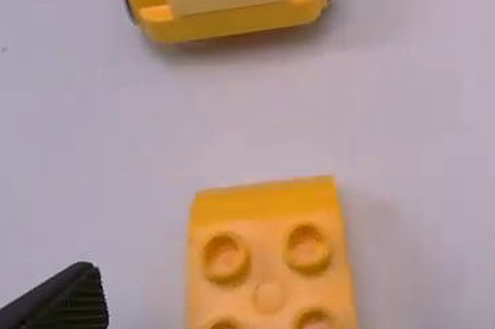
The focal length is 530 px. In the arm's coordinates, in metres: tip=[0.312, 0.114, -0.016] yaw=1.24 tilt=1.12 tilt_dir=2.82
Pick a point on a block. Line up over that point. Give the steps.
Block: pixel (271, 293)
Spot straight below the gripper: (320, 294)
Error right in the image ~ -0.009 m
Error up in the image ~ 0.000 m
Image right, in the arm's axes = (cos(yaw), sin(yaw)) = (cos(1.24), sin(1.24)) = (0.325, 0.946)
Image up, in the arm's axes = (-sin(yaw), cos(yaw)) = (-0.946, 0.325)
Move = error right * image right + error up * image up = -0.009 * (0.325, 0.946) + 0.000 * (-0.946, 0.325) = (-0.003, -0.009) m
Target = tip + move = (0.312, 0.114) + (-0.003, -0.009) = (0.309, 0.105) m
Length of the move = sqrt((-0.003)**2 + (-0.009)**2) = 0.009 m
Already lined up (within 0.02 m)? 0.009 < 0.02, so yes
